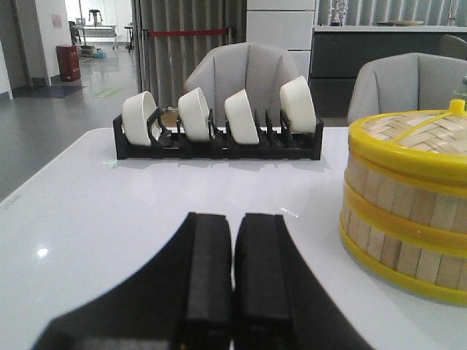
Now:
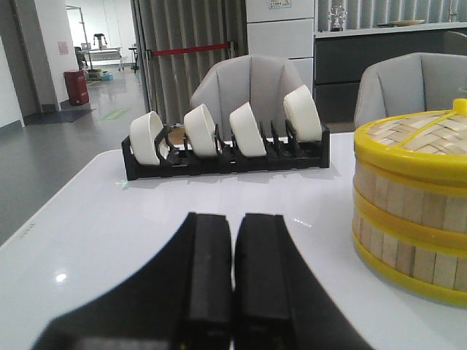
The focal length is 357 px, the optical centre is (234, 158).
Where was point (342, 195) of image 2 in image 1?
[331, 188]
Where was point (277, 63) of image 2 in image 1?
[275, 53]
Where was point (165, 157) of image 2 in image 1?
[157, 139]
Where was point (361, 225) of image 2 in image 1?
[349, 218]
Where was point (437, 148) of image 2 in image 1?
[431, 146]
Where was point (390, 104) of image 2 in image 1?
[385, 102]
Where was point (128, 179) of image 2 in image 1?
[118, 158]
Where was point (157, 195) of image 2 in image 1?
[147, 175]
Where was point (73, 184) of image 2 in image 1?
[61, 159]
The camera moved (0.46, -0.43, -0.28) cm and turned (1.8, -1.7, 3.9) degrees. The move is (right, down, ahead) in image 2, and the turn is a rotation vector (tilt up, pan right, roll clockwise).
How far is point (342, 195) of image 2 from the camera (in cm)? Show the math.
Match in image 1: (331, 188)
Lens distortion: small
With the camera's turn undone = (331, 188) rotated by (-1.8, 1.7, -3.9) degrees = (345, 193)
Disparity in x = 345 - 342 = 3 px, too small to triangulate
Depth by eye ≈ 59.1 cm
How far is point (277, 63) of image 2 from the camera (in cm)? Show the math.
Match in image 1: (275, 53)
Lens distortion: small
With the camera's turn undone = (275, 53) rotated by (-1.8, 1.7, -3.9) degrees = (279, 62)
Disparity in x = 279 - 277 = 2 px, too small to triangulate
Depth by eye ≈ 152.1 cm
